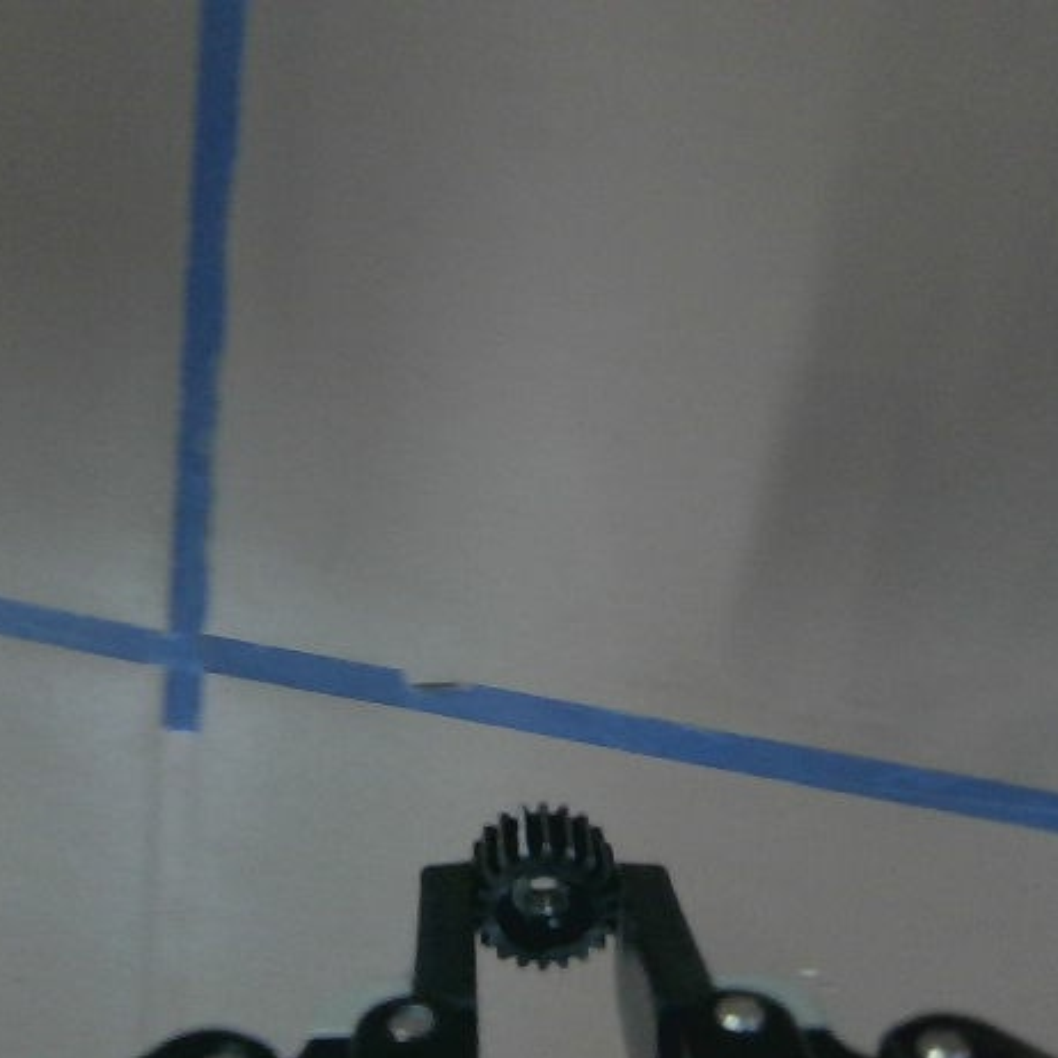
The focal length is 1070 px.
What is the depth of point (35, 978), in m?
0.30
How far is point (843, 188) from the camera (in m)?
0.22
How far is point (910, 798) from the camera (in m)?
0.25
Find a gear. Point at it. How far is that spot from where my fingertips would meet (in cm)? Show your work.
Where the fingertips would meet: at (543, 933), depth ≈ 16.0 cm
Gear: at (543, 864), depth ≈ 14.9 cm
Forward = object depth - fingertip depth = 14.9 - 16.0 = -1.1 cm
Right of the fingertips ≈ -0.1 cm
Down from the fingertips ≈ -1.4 cm
Total distance = √(forward² + right² + down²) = √((-1.1)² + (-0.1)² + (-1.4)²) = 1.8 cm
